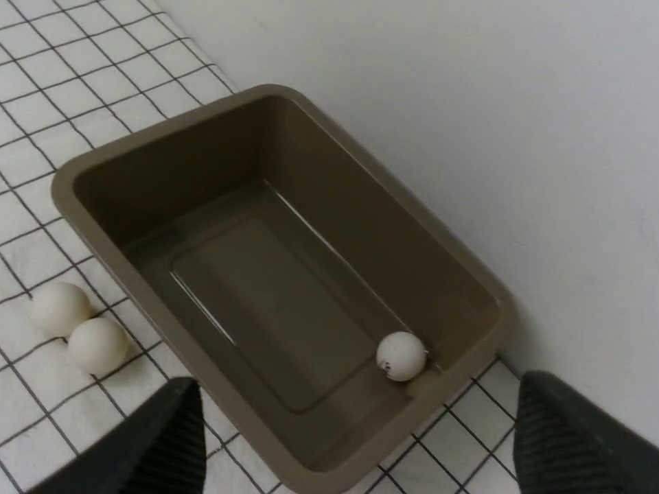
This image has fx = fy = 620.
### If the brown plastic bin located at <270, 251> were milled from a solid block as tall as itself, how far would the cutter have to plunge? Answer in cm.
Around 9.5 cm.

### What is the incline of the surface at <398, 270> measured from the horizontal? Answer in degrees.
Around 84°.

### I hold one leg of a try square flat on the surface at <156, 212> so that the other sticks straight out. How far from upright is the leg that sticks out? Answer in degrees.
Around 78°.

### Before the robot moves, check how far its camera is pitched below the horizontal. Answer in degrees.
Around 52°.

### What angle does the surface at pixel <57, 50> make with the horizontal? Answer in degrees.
Around 0°.

